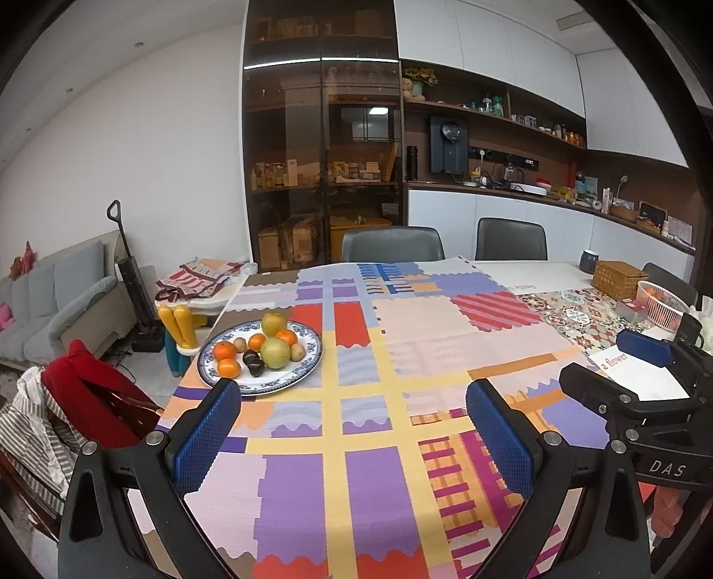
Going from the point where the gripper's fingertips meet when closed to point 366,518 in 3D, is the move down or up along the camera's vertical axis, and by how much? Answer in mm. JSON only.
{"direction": "down", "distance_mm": 173}

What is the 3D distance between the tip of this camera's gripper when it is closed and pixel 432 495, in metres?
0.204

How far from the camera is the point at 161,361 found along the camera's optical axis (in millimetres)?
1528

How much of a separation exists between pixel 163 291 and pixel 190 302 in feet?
0.777

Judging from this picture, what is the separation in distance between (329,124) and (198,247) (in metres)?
1.185

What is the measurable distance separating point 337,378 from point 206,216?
1.670 m

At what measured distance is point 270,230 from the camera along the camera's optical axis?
147.4 centimetres

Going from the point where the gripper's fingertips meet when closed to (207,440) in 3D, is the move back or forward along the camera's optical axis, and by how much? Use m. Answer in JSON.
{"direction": "back", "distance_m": 0.054}

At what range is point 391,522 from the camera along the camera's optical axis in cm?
19.9

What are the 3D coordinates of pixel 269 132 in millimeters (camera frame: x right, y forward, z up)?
(-448, 1206, 909)

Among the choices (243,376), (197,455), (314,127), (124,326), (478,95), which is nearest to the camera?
(197,455)

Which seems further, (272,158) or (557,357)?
(272,158)

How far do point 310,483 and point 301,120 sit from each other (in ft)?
4.957

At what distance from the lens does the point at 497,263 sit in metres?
0.886

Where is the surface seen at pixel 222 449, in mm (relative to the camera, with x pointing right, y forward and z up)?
(-160, 274, -179)

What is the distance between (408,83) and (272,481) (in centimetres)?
175.9

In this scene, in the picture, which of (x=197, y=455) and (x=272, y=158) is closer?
(x=197, y=455)

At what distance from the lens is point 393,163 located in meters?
1.313

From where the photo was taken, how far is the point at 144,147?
4.169 ft

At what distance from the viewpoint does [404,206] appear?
135.7cm

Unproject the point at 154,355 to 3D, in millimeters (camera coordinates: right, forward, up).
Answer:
(-1444, 1584, -379)

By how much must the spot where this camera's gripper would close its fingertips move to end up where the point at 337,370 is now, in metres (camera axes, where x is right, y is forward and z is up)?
(-0.025, 0.287, -0.070)

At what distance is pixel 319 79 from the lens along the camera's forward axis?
1072 millimetres

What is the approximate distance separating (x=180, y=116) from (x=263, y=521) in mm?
2097

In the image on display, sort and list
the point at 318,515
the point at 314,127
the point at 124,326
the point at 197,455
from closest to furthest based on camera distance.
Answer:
1. the point at 197,455
2. the point at 318,515
3. the point at 314,127
4. the point at 124,326

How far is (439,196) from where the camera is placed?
1287 mm

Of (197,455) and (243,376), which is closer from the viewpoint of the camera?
(197,455)
